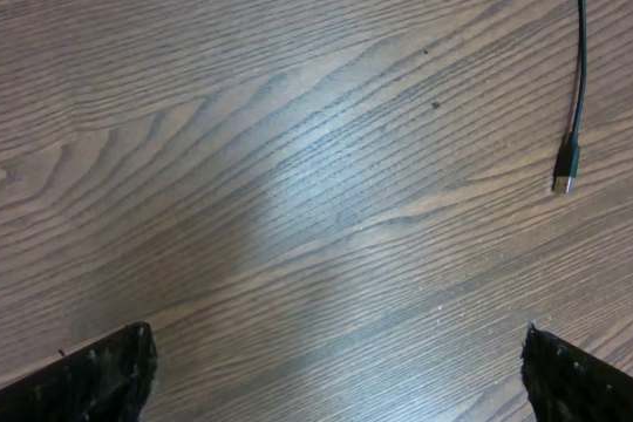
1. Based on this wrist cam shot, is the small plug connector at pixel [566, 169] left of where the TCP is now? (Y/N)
N
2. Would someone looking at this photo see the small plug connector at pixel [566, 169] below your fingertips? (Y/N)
N
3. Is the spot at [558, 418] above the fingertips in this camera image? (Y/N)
N
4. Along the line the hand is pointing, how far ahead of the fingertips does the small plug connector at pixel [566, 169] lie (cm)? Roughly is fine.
About 22 cm
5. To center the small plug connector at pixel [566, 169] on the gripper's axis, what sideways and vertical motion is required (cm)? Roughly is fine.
18 cm to the right; 3 cm down
